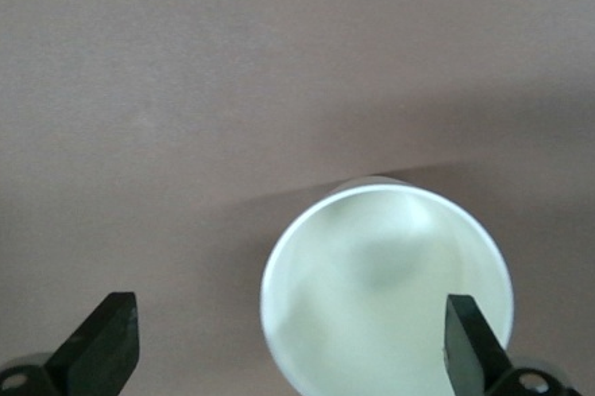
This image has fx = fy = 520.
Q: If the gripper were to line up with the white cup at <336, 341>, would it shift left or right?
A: Right.
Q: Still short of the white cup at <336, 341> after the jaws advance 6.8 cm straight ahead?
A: No.
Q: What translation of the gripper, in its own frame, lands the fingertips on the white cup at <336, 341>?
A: Right 1.5 cm / down 2.2 cm / forward 3.1 cm.
